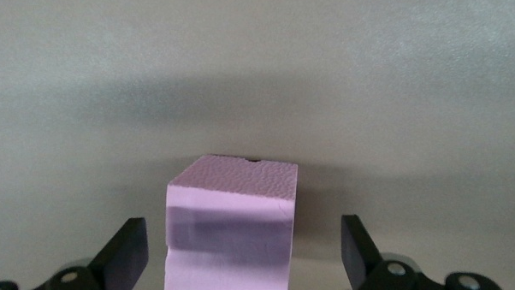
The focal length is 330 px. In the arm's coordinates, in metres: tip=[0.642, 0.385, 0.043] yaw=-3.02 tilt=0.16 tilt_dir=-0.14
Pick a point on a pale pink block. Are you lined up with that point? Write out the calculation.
Pale pink block: at (235, 231)
Going straight down, the gripper lands at: (245, 220)
Gap right in the image ~ -0.001 m
Gap up in the image ~ 0.003 m
Image right, in the arm's axes = (cos(yaw), sin(yaw)) = (cos(-3.02), sin(-3.02)) = (-0.993, -0.121)
Image up, in the arm's axes = (-sin(yaw), cos(yaw)) = (0.121, -0.993)
Move = gap right * image right + gap up * image up = -0.001 * (-0.993, -0.121) + 0.003 * (0.121, -0.993) = (0.001, -0.003) m
Target = tip + move = (0.642, 0.385) + (0.001, -0.003) = (0.643, 0.382) m
Length of the move = sqrt(0.001**2 + (-0.003)**2) = 0.003 m
Lined up (within 0.02 m)? 0.003 < 0.02, so yes
